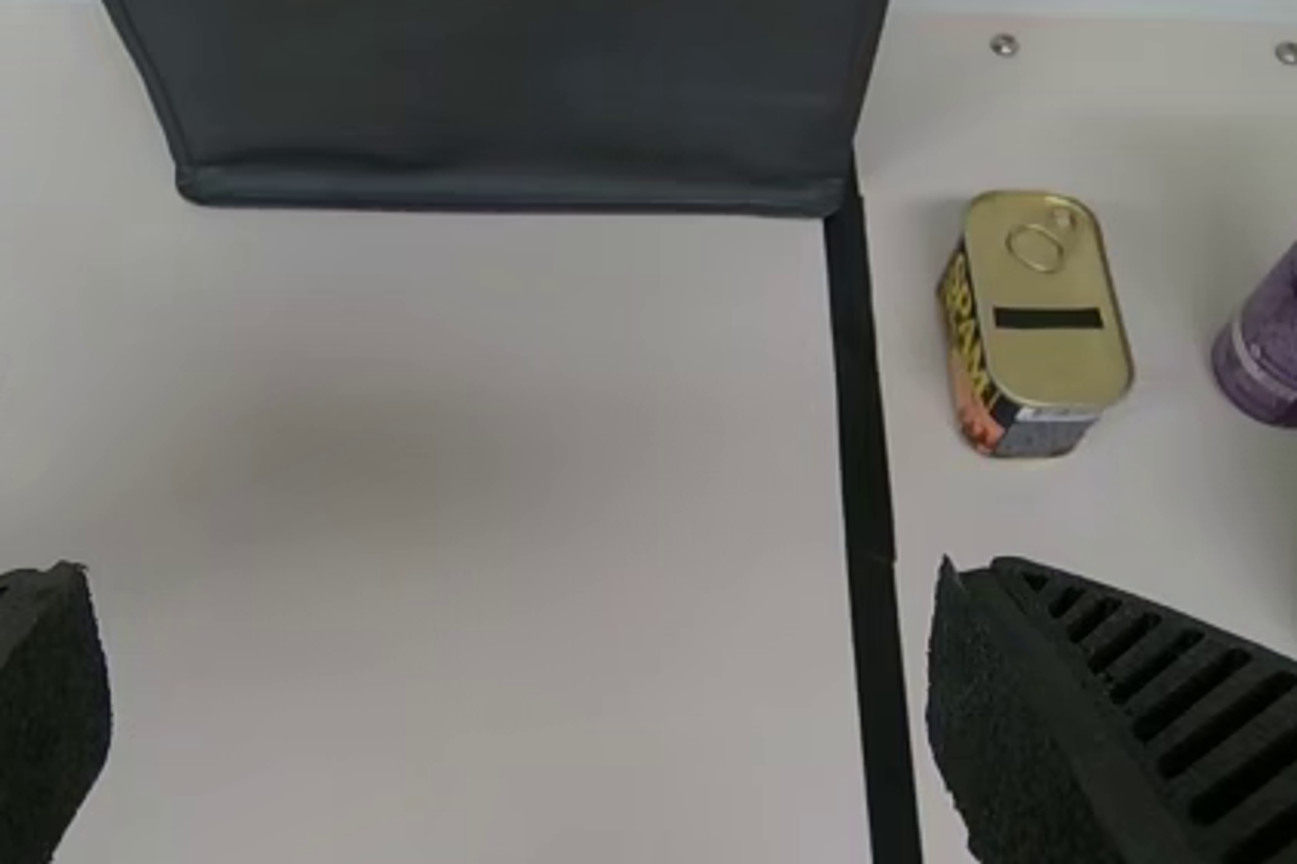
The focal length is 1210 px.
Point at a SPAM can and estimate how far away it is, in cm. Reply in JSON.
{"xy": [1043, 364], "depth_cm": 45.5}
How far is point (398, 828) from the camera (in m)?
0.43
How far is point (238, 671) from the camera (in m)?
0.45
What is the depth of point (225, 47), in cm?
46.3
